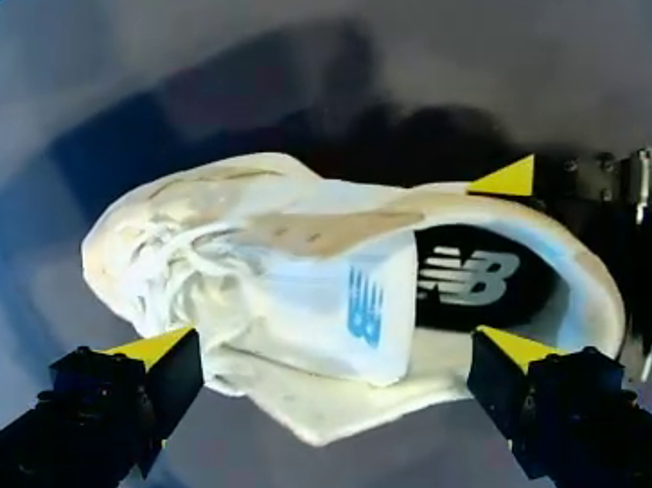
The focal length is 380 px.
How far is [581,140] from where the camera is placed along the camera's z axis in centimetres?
18.8

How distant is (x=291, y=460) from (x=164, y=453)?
13.6 cm

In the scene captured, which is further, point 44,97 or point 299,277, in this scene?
point 44,97

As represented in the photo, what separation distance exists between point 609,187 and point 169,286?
21.3cm

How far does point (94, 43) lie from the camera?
23.6cm

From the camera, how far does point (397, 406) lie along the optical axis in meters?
0.14

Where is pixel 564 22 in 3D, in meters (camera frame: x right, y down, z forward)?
(0.151, -0.133, 0.173)

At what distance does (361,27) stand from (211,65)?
0.10 m

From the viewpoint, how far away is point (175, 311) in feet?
0.53

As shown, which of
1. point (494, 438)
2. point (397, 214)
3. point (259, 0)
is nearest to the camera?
point (397, 214)

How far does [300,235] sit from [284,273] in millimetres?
21

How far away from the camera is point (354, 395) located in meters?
0.14

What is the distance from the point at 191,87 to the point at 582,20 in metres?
0.27

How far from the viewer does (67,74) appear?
24.7 centimetres

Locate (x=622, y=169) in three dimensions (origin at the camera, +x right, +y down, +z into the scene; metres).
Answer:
(0.146, -0.031, 0.143)

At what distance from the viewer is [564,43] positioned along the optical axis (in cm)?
17.6

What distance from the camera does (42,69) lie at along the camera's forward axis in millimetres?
253

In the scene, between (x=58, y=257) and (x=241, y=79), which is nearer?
(x=241, y=79)

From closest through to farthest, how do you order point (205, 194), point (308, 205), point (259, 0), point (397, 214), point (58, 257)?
point (397, 214) → point (308, 205) → point (205, 194) → point (259, 0) → point (58, 257)

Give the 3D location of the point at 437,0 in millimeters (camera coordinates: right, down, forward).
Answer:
(67, -144, 187)

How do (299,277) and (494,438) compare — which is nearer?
(299,277)

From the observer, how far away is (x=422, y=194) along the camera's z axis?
0.478 ft

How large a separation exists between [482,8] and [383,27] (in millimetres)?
64
